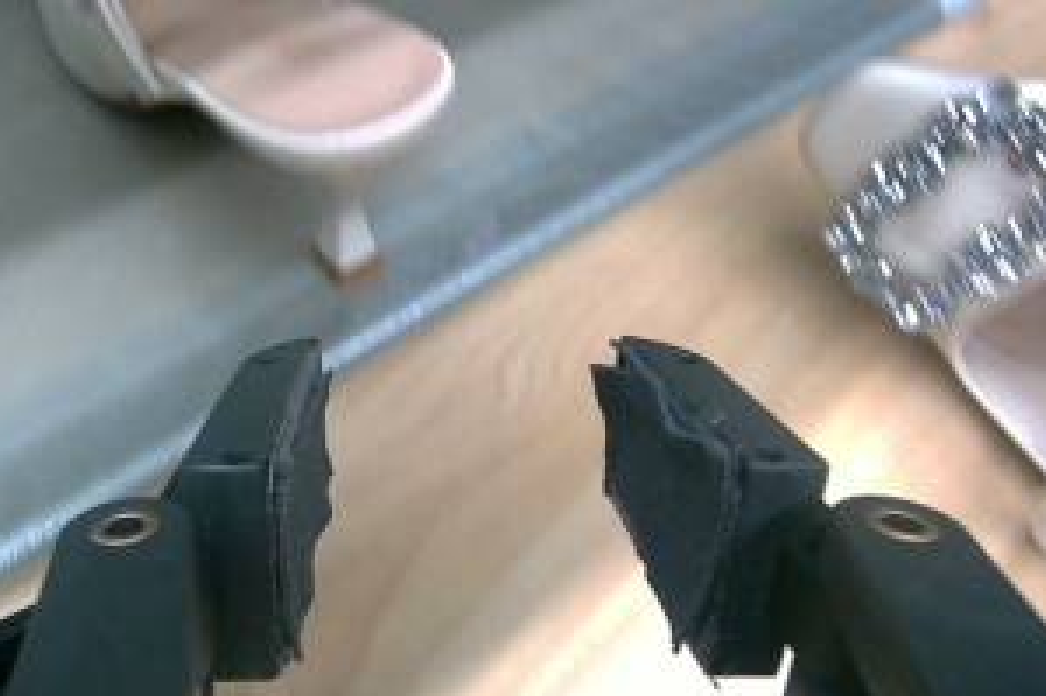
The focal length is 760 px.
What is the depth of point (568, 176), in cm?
24.6
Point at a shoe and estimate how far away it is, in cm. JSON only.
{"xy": [988, 173], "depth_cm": 17.9}
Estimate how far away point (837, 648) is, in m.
0.072
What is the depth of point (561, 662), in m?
0.187
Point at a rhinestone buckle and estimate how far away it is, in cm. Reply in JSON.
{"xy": [995, 120], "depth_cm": 17.6}
